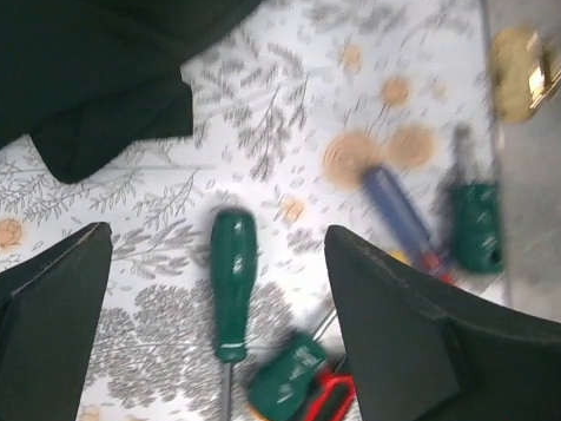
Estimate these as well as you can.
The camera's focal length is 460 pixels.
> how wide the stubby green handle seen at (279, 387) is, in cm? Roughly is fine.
3
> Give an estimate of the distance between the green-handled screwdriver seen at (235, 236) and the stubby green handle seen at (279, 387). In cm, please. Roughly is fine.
10
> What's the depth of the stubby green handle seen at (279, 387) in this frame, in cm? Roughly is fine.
28
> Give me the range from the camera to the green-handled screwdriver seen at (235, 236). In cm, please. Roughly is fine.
28
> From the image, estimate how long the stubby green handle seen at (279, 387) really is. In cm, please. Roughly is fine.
6
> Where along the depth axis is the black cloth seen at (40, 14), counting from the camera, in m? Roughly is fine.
0.26
